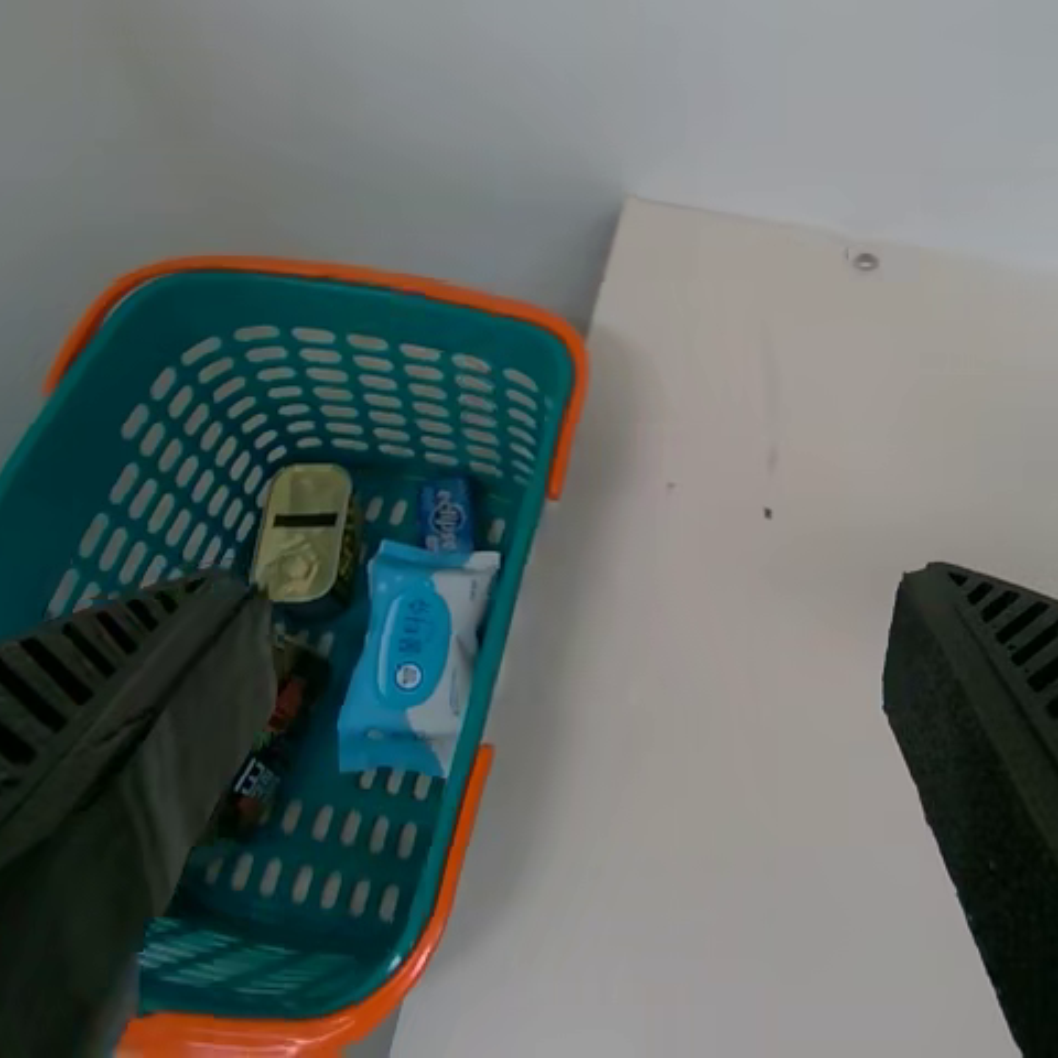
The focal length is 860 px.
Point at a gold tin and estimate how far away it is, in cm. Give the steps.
Position in the image: (309, 532)
Edges: (258, 535), (355, 535)
Size in the image = 355 - 258 = 97 px
True size ≈ 6.2 cm
Depth = focal length * true size / size in the image = 860 * 6.2 / 97 = 55.0 cm
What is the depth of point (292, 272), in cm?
49.6
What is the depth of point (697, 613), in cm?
46.6
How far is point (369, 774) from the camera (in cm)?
55.0
